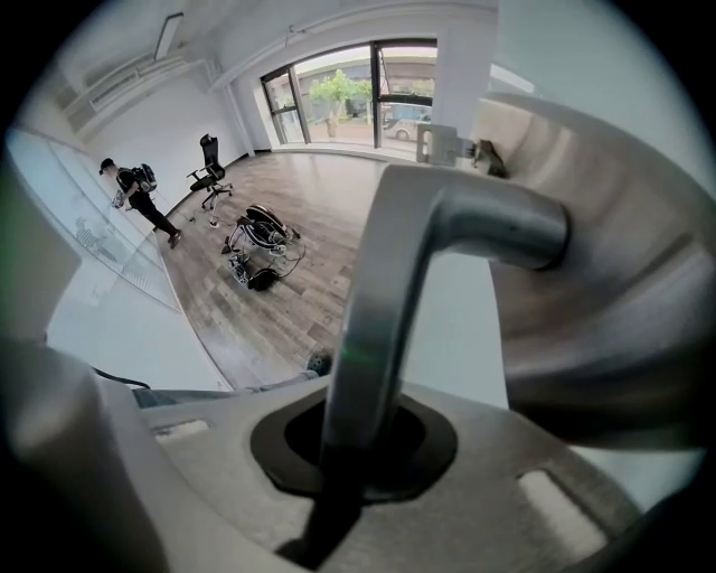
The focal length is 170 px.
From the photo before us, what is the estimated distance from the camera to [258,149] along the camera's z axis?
3290mm

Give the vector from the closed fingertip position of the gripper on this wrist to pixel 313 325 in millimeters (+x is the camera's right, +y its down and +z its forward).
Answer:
(-302, 202, 955)

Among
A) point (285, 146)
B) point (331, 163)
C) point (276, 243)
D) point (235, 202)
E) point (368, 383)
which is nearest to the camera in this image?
point (368, 383)

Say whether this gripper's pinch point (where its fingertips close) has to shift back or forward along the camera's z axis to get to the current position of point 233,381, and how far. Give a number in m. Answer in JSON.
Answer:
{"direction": "forward", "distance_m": 0.737}

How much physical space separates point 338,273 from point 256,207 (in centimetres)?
87.4

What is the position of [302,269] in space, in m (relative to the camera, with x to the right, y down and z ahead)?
(-0.466, -0.132, 1.295)

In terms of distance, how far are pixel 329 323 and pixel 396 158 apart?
2562 mm

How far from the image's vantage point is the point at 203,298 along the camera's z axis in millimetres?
1191

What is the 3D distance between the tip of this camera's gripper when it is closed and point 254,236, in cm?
143.6

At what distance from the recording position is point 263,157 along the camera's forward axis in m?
3.088

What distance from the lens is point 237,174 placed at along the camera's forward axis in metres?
2.729

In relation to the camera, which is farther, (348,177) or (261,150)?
(261,150)

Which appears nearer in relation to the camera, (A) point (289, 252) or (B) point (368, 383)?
(B) point (368, 383)

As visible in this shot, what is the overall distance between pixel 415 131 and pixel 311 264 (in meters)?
2.543

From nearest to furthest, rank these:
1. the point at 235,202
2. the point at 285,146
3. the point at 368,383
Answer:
1. the point at 368,383
2. the point at 235,202
3. the point at 285,146

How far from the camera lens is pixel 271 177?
7.674 ft

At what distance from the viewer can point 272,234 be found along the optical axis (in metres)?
1.254

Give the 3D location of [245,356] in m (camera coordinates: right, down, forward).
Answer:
(-0.756, 0.461, 0.934)

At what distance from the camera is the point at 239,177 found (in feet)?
8.513

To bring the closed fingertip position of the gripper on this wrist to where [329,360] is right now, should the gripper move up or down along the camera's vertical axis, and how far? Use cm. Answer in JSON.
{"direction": "down", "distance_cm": 39.5}

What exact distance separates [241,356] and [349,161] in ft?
9.558

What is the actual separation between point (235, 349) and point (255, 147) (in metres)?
5.038

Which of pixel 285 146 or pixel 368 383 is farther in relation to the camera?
pixel 285 146

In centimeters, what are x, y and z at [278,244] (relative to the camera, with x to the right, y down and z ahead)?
(-71.5, -35.4, 134.5)

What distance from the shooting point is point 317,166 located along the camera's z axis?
93.39 inches

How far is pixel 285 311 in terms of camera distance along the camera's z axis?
3.644 feet

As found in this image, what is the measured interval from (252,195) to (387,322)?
115.35 inches
